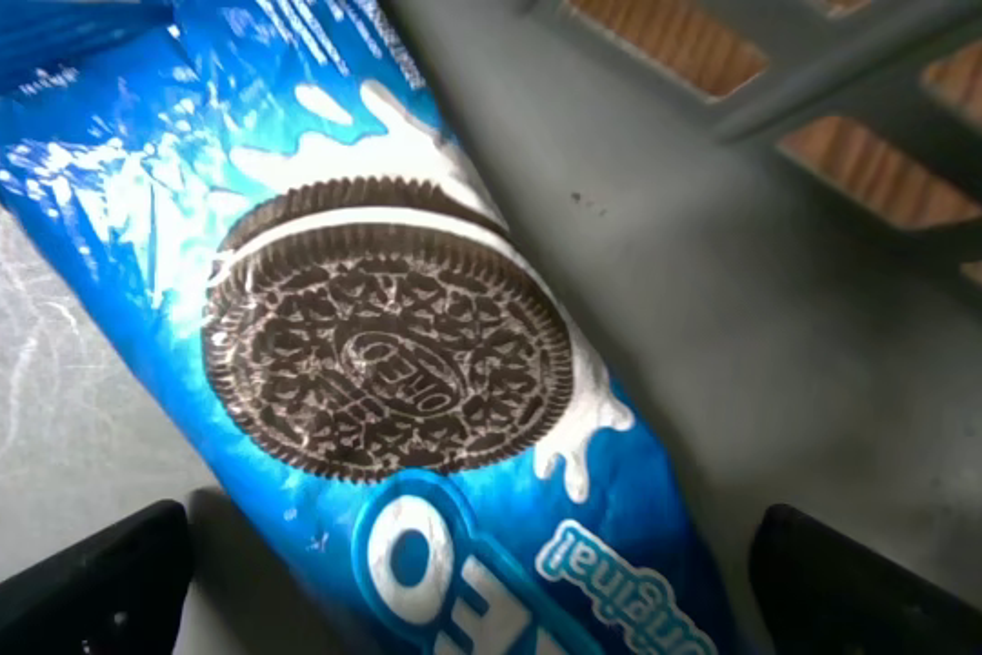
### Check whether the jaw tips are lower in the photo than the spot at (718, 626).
No.

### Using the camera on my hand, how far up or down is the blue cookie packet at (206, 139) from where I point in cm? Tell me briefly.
Around 6.1 cm up, I think.

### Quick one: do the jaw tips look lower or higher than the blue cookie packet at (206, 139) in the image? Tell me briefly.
In the image, the jaw tips appear lower than the blue cookie packet at (206, 139).

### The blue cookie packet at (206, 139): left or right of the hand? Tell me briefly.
That's left.

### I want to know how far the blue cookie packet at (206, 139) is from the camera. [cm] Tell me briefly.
The camera is 7.2 cm from the blue cookie packet at (206, 139).

